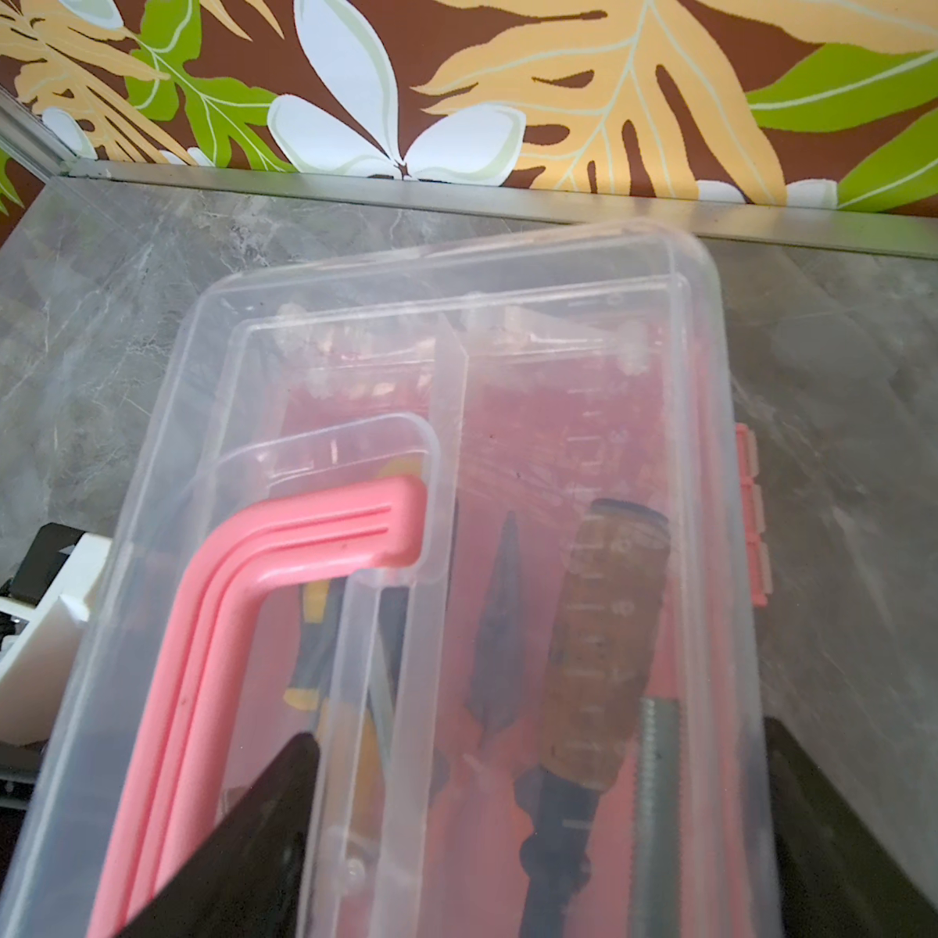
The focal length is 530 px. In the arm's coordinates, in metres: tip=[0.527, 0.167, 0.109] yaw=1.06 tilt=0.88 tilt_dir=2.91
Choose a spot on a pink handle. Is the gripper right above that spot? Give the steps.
Pink handle: at (324, 535)
Where the gripper would land: (614, 722)
Offset right in the image ≈ -0.033 m
Offset up in the image ≈ 0.038 m
Image right, in the arm's axes = (cos(yaw), sin(yaw)) = (cos(1.06), sin(1.06)) = (0.489, 0.872)
Image up, in the arm's axes = (-sin(yaw), cos(yaw)) = (-0.872, 0.489)
Move = offset right × image right + offset up × image up = -0.033 × (0.489, 0.872) + 0.038 × (-0.872, 0.489) = (-0.049, -0.010) m
New position = tip + move = (0.527, 0.167) + (-0.049, -0.010) = (0.478, 0.157) m
Distance to move = √((-0.049)² + (-0.010)²) = 0.050 m
Lined up (within 0.02 m)? 0.050 ≥ 0.02, so no
